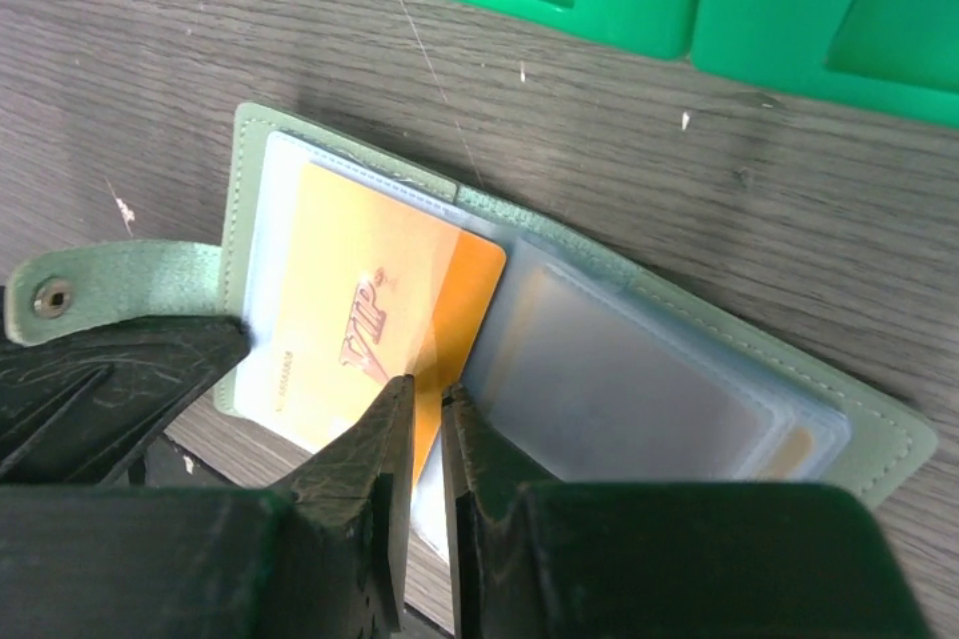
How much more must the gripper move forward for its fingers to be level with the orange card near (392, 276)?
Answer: ~16 millimetres.
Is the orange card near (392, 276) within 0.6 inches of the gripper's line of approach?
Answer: No.
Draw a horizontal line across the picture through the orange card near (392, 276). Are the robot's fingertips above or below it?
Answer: Below.
